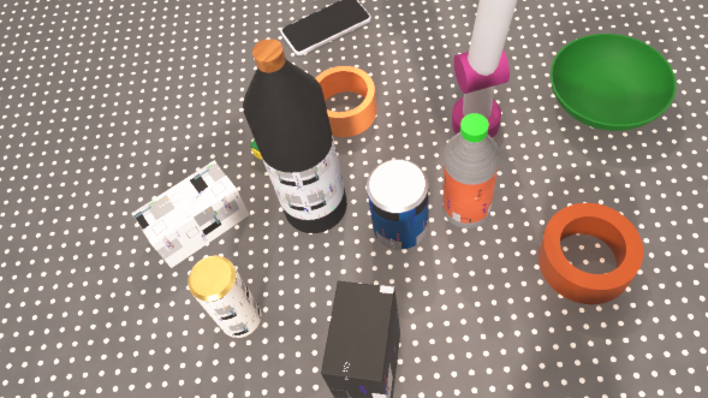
depth from camera for the point at [159, 46]
Answer: 107.2 cm
depth from camera for the bottle located at [295, 140]
Answer: 68.0 cm
depth from camera for the bowl located at [612, 82]
Answer: 93.6 cm
depth from camera for the point at [607, 209]
Answer: 78.9 cm
depth from camera for the point at [51, 17]
Answer: 113.4 cm
depth from camera for the point at [237, 392]
Answer: 77.4 cm
how far the bowl located at [612, 82] from the bottle located at [295, 140]
Answer: 52.3 cm
